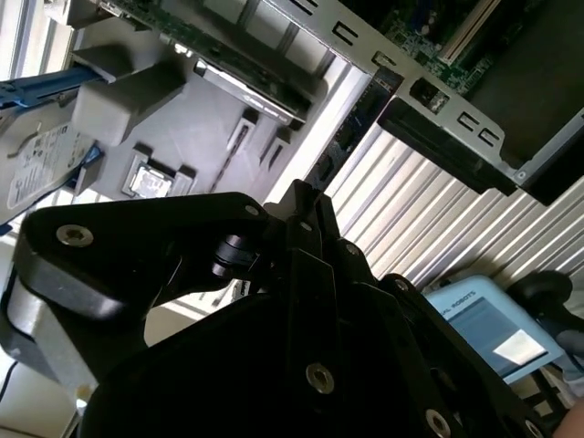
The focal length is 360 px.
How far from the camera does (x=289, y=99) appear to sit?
0.282 metres

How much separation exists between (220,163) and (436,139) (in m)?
0.223

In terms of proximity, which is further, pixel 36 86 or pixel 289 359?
pixel 36 86

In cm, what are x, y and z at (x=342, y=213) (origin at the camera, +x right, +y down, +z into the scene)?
(5.7, -0.5, 39.9)

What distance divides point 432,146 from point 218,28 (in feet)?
0.693

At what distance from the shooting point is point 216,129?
0.348 m

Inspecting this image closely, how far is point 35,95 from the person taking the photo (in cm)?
22.4

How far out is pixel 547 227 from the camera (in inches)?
16.20

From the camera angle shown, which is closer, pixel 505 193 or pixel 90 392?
pixel 90 392

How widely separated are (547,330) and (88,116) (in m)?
0.523

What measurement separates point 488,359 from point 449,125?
16.82 inches

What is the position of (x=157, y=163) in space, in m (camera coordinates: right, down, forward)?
(-0.136, -0.055, 0.366)

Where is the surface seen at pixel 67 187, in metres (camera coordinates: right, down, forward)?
(-0.212, -0.029, 0.339)

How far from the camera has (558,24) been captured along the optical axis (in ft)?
0.876

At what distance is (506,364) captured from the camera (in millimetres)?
490

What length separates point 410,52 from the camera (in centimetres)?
30.7

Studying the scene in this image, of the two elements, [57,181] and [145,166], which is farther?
[145,166]

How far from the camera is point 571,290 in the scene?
1.495 ft

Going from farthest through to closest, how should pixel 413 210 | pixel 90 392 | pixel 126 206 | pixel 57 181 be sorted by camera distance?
pixel 413 210 > pixel 57 181 > pixel 126 206 > pixel 90 392

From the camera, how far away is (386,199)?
390 millimetres

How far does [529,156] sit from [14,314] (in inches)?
9.28

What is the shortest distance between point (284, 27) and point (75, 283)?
30.2 centimetres

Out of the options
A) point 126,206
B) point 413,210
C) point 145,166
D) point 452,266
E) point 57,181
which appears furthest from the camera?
point 452,266
